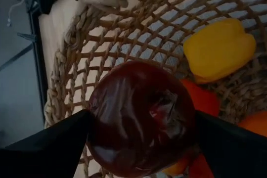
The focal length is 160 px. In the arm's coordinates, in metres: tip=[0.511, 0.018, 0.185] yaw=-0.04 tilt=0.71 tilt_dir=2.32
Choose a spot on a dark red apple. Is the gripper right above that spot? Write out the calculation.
Dark red apple: pixel (139, 118)
Going straight down, the gripper lands at: (143, 118)
Gap right in the picture ≈ 0.009 m, ignoring height (the point only appears left of the landing spot because of the viewpoint)
Gap up in the picture ≈ 0.000 m
Picture right, in the arm's axes = (cos(yaw), sin(yaw)) = (cos(-0.04), sin(-0.04)) = (0.999, -0.040)
Picture up, in the arm's axes = (-sin(yaw), cos(yaw)) = (0.040, 0.999)
Move = gap right × picture right + gap up × picture up = 0.009 × (0.999, -0.040) + 0.000 × (0.040, 0.999) = (0.009, 0.000) m
Goal = tip + move = (0.511, 0.018) + (0.009, 0.000) = (0.520, 0.018) m
Distance to move = √(0.009² + 0.000²) = 0.009 m
Lined up (within 0.02 m)? 0.009 < 0.02, so yes
